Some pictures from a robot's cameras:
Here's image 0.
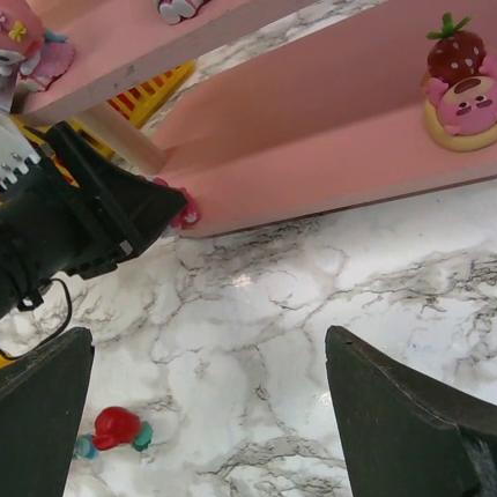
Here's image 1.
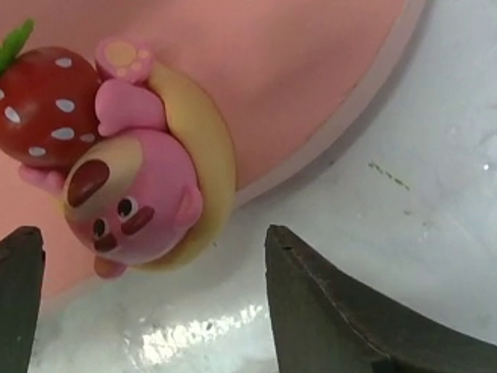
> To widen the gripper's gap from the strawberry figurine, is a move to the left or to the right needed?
right
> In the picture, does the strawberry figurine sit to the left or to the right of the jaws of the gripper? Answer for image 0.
right
